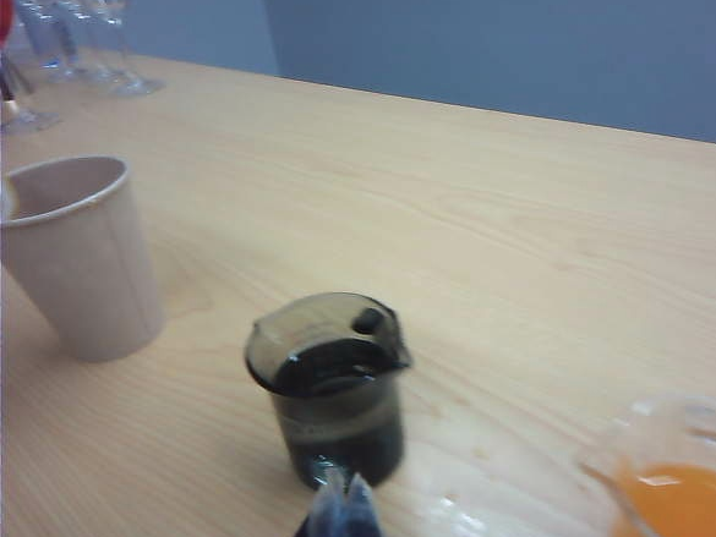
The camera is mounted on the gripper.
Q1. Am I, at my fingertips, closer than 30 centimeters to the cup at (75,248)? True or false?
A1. True.

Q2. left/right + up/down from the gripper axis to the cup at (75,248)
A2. 14.5 centimeters to the left; 4.3 centimeters down.

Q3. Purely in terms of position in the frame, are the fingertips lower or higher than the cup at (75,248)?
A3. Lower.

